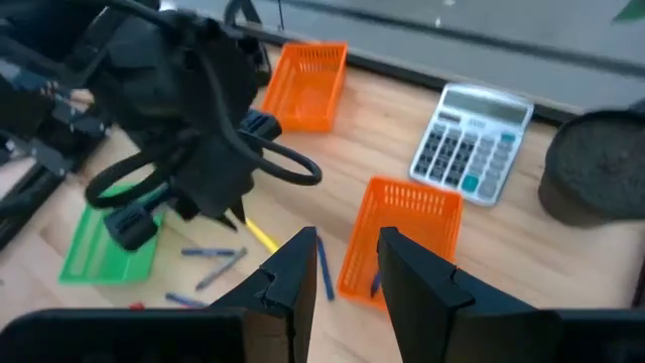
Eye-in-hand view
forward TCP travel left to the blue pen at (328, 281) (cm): 25.7
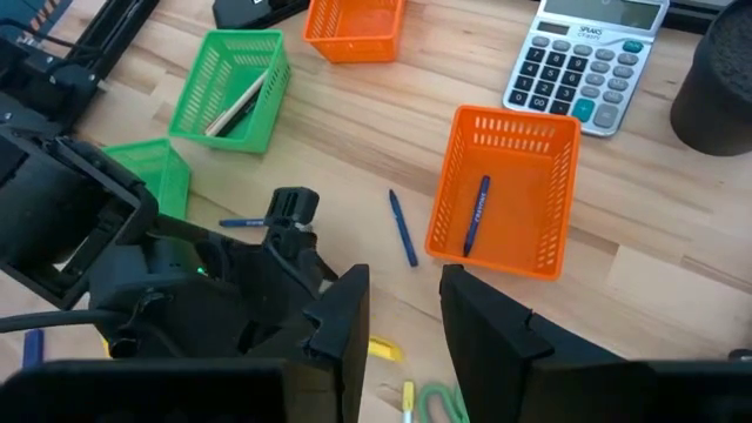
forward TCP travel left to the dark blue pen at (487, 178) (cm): 28.8
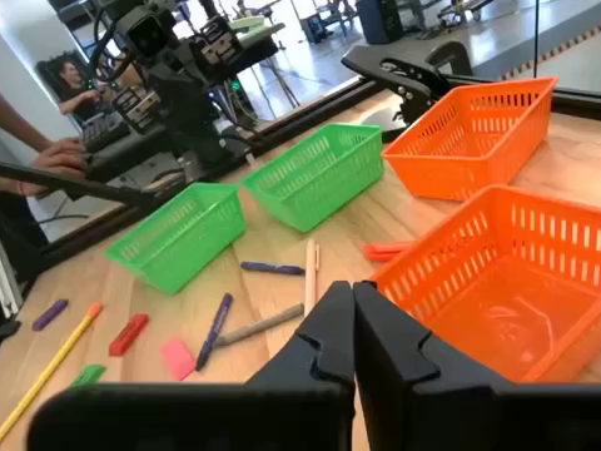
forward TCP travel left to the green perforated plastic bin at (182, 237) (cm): 31.6
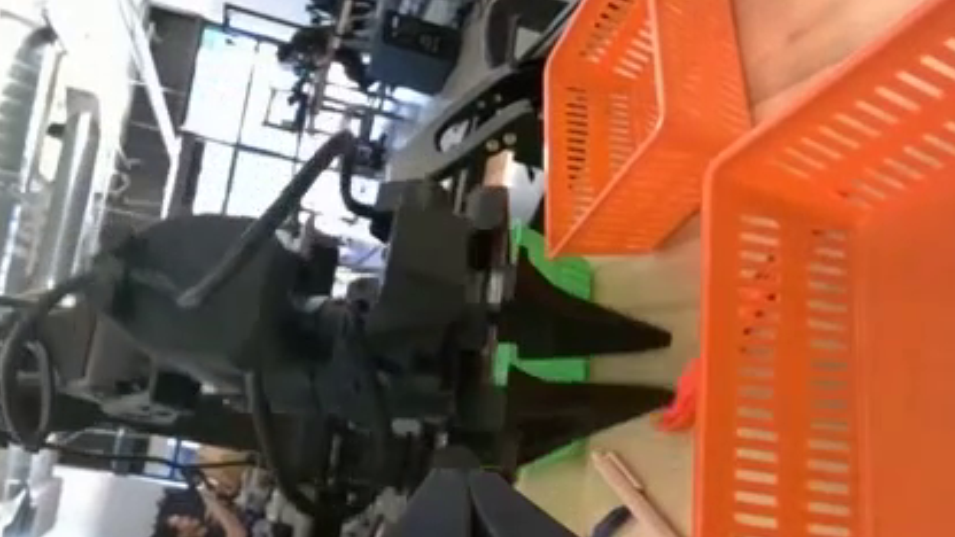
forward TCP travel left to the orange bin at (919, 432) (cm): 11.0
